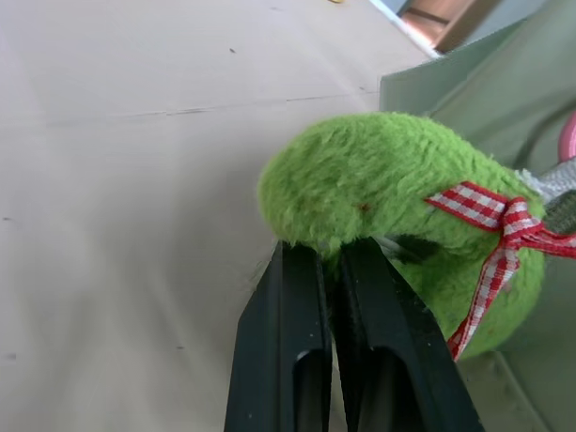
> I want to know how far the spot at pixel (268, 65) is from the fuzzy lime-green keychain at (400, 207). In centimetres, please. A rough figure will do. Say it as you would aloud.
twenty-seven centimetres
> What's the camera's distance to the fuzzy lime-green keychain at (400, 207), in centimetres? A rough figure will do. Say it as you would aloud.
eight centimetres
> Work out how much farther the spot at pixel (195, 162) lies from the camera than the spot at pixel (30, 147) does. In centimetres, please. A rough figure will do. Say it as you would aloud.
four centimetres
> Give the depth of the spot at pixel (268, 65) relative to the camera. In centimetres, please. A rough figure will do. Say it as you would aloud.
thirty-one centimetres
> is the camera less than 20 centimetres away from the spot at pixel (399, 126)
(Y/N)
Y
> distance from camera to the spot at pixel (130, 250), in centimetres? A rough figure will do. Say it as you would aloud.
fifteen centimetres
